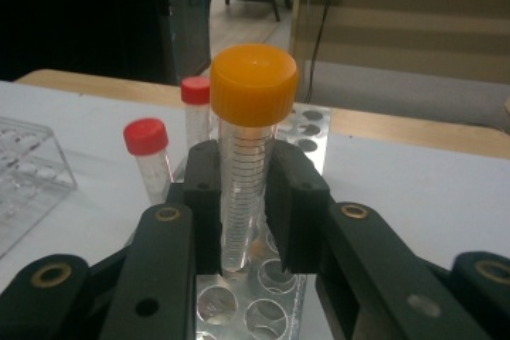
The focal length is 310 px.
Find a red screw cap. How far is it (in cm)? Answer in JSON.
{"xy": [145, 132], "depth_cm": 15.0}
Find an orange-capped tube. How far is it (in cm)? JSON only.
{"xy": [252, 68], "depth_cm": 6.3}
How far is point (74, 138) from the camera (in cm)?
39.1
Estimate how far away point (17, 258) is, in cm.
25.6
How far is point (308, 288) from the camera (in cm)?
22.9
